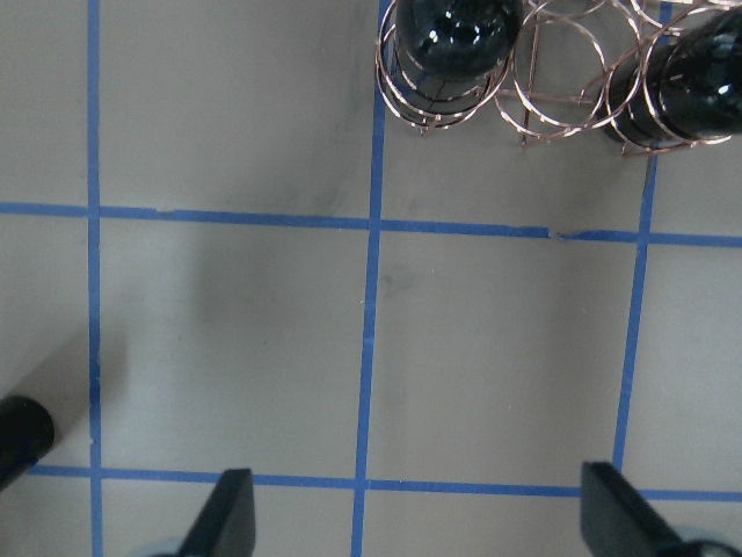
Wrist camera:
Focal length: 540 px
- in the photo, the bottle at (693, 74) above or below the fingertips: above
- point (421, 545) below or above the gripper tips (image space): below
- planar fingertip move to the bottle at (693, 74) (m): 0.18 right; 0.16 up
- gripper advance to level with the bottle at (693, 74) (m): 0.17
